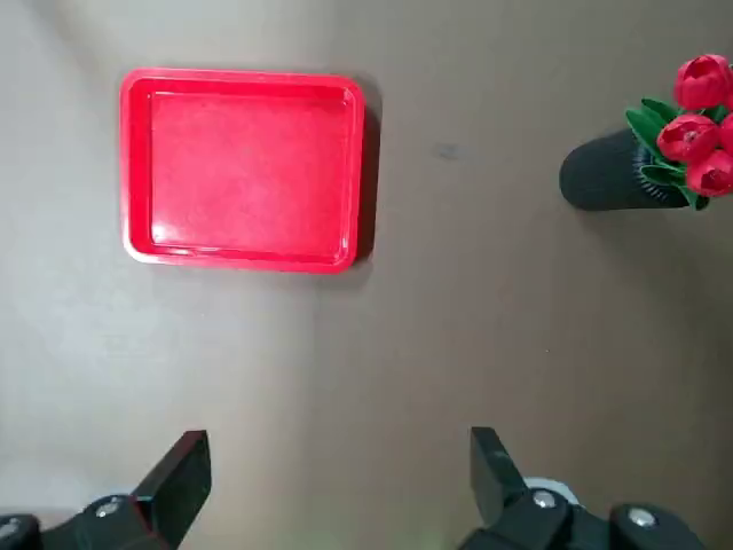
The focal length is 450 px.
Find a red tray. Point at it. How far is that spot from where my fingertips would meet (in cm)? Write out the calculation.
Where the fingertips would meet: pixel (343, 432), depth ≈ 15.6 cm
Red tray: pixel (244, 170), depth ≈ 63.1 cm
Ahead = object depth − fingertip depth = 63.1 − 15.6 = 47.5 cm
Right of the fingertips ≈ -16.8 cm
Down from the fingertips ≈ -20.7 cm
Total distance = √(ahead² + right² + down²) = √(47.5² + (-16.8)² + (-20.7)²) = 54.5 cm
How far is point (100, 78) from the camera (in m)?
0.622
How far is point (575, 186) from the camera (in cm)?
57.7
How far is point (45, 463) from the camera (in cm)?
69.8
